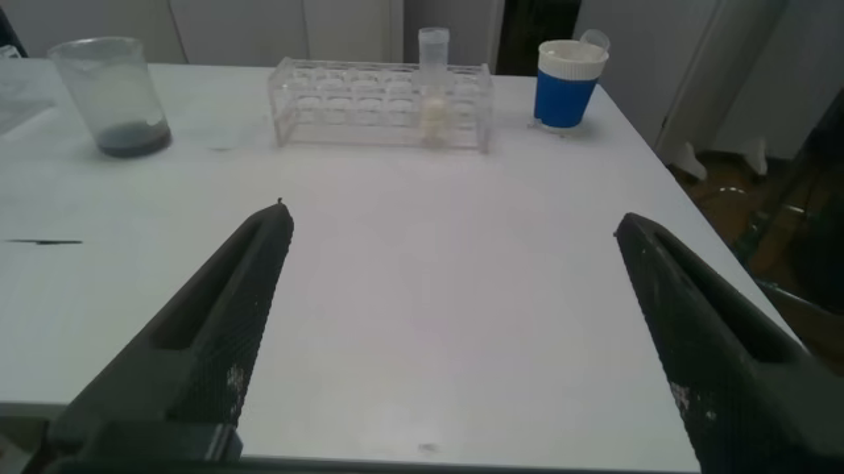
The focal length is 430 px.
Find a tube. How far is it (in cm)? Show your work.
Pixel: (433, 91)
Opposite edges: (433, 28), (433, 146)
Apparent span = 146 - 28 = 118 px
Real span ≈ 12.3 cm
Distance from the camera = focal length · real span / apparent span = 430 · 12.3 / 118 = 44.8 cm
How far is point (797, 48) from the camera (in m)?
1.565
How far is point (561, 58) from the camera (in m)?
0.516
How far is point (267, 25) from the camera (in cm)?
130.6
